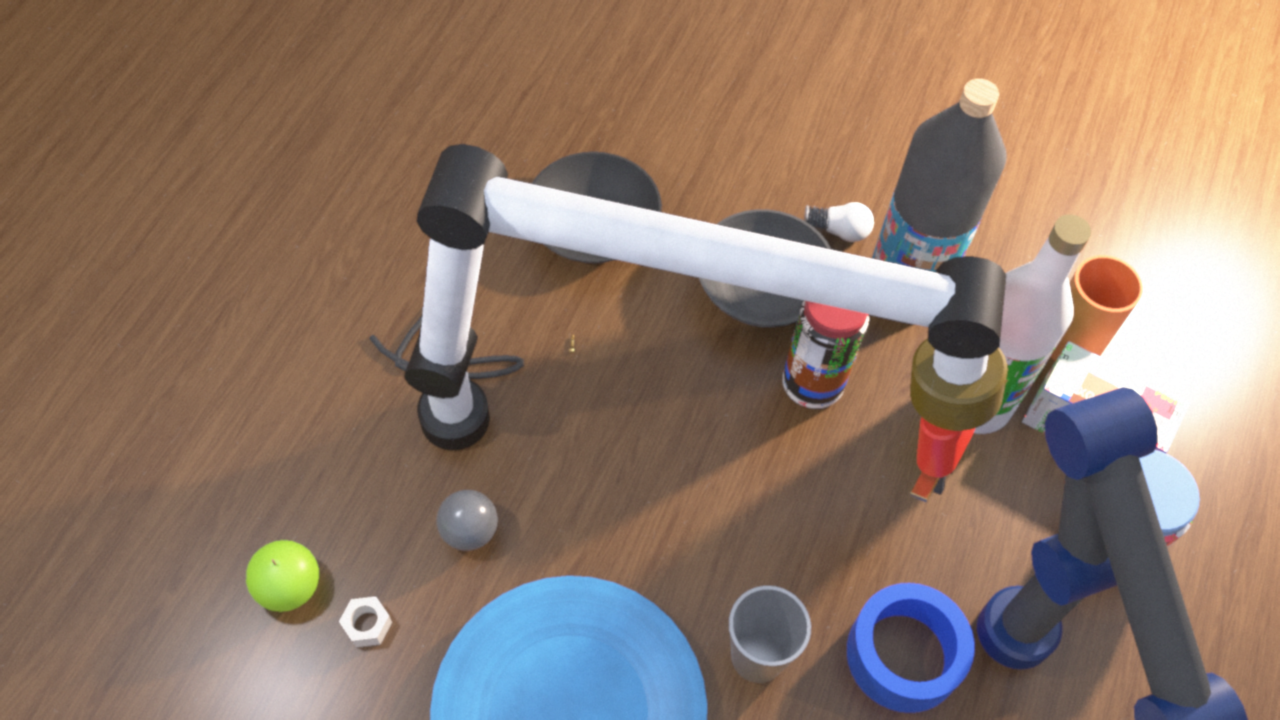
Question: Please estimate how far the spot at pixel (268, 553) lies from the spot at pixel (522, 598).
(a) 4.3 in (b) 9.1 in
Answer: b

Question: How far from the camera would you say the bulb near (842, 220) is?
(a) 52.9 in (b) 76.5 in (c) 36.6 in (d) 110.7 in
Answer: a

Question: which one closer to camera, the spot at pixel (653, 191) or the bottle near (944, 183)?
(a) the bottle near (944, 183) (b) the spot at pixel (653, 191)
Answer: a

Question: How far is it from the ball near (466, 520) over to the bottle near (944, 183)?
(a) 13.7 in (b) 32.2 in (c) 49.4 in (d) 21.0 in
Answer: d

